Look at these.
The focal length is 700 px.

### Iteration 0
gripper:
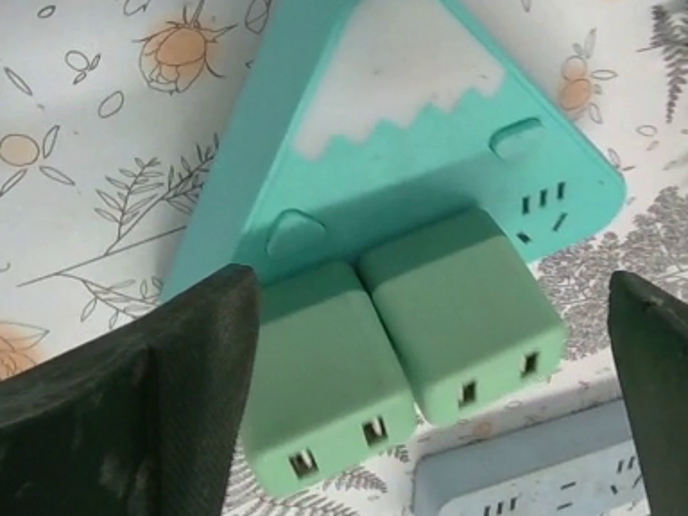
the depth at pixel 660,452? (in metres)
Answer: 0.113 meters
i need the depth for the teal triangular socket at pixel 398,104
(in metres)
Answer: 0.166 meters
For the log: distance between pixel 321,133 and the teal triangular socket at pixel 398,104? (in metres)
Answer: 0.020 meters

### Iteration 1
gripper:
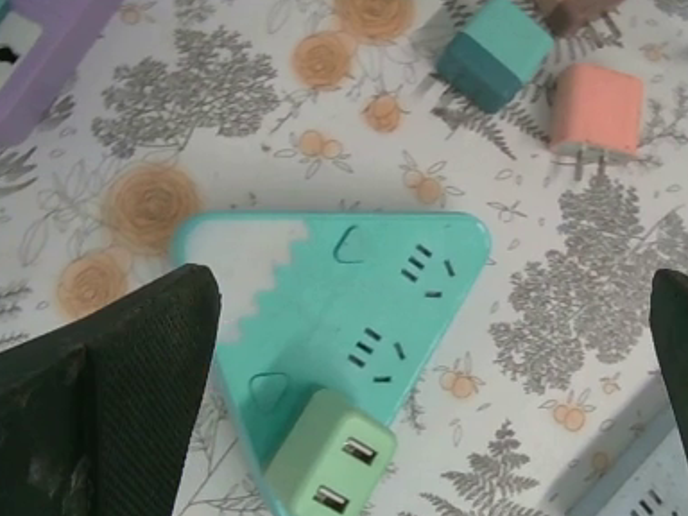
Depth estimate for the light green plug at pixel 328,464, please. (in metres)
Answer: 0.245 meters
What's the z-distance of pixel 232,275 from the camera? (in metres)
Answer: 0.280 meters
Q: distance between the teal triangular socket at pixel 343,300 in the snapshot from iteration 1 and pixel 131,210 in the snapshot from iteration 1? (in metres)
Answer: 0.106 meters
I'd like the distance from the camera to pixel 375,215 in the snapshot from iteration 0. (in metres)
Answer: 0.187 meters

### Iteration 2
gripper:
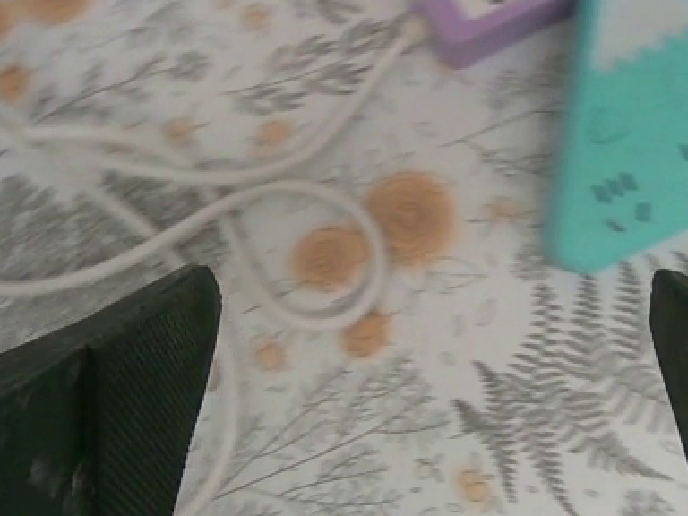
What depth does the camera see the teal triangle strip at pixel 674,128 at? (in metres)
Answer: 0.281 meters
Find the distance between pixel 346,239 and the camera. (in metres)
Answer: 0.333 meters
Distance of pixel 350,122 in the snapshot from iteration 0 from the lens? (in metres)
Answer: 0.164 meters
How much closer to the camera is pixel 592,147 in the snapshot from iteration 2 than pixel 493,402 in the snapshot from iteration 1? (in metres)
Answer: 0.054 meters
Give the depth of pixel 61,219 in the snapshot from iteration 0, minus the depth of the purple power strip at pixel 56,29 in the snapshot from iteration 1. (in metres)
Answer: -0.092 meters
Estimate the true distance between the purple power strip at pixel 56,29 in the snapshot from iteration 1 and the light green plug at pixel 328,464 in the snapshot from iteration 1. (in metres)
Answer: 0.206 meters
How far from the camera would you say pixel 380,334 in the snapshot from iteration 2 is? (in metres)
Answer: 0.325 meters
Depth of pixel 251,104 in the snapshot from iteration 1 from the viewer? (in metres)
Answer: 0.336 meters
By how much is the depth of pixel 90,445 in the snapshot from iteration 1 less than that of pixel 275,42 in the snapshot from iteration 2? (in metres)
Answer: 0.249 meters
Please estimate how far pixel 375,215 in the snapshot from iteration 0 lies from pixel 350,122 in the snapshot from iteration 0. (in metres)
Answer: 0.031 meters
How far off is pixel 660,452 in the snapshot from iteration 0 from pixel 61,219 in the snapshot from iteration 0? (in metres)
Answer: 0.164 meters
